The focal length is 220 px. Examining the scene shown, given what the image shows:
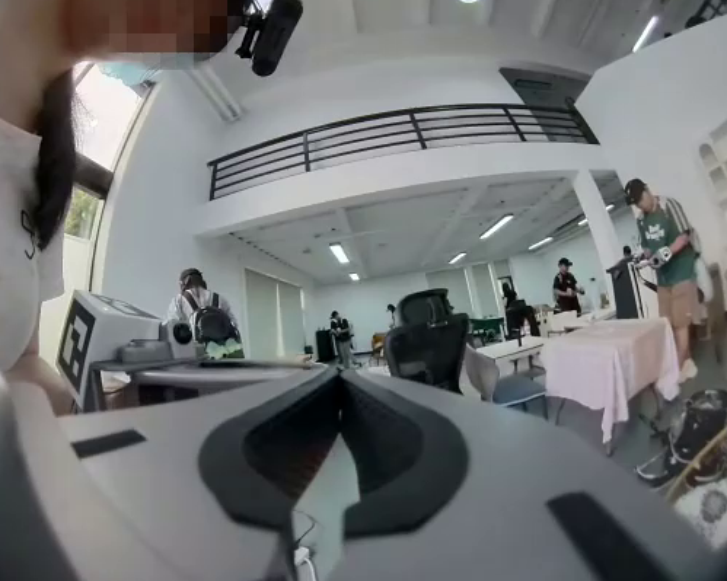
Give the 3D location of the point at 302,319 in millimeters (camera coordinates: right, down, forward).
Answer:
(-1723, 845, 6070)

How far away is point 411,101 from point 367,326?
495.6cm

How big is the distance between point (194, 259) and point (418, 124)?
3780 millimetres

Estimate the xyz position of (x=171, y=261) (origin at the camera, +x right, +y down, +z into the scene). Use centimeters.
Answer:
(-247.2, -32.1, 222.1)

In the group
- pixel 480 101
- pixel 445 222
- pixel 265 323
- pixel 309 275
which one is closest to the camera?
pixel 480 101

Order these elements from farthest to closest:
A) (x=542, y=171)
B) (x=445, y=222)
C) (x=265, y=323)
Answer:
(x=265, y=323) > (x=445, y=222) > (x=542, y=171)

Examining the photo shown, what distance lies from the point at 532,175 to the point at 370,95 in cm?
266.0

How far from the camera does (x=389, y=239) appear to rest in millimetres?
4421

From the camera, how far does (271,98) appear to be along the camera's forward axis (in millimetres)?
2888

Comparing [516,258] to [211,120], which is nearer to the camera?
[211,120]

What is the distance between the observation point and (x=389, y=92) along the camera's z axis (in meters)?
2.666

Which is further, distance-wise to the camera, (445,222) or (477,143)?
(445,222)

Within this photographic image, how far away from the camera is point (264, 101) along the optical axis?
2.905 m

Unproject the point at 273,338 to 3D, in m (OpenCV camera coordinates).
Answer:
(-2.077, 1.149, 4.837)

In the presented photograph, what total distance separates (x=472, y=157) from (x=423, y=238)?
2.319m

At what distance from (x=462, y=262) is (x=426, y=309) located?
4564 millimetres

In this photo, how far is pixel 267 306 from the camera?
4723 mm

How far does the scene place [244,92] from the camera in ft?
9.260

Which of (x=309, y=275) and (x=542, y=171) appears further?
(x=309, y=275)

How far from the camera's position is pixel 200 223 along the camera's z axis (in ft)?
8.810

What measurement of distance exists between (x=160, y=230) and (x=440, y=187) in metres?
3.544

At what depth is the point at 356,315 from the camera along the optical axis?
576.3 centimetres

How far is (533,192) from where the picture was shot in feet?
9.828
